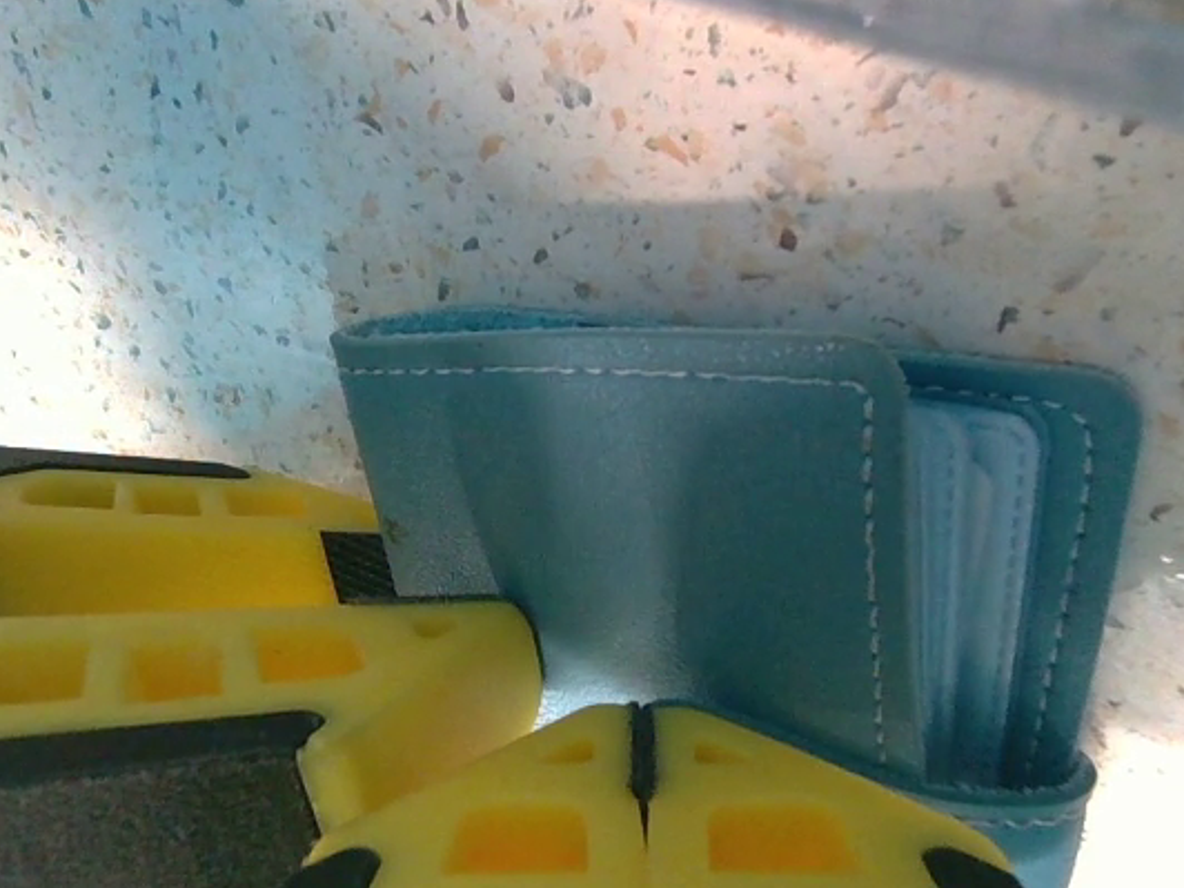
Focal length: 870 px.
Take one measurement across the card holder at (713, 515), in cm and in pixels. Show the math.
Actual size ≈ 8.1 cm
Edge pixels: (389, 548), (1097, 644)
Size in pixels = √((1097 − 389)² + (644 − 548)²) = 714 px
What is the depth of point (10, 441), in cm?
18.7
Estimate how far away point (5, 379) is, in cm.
17.6
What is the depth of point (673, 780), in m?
0.072
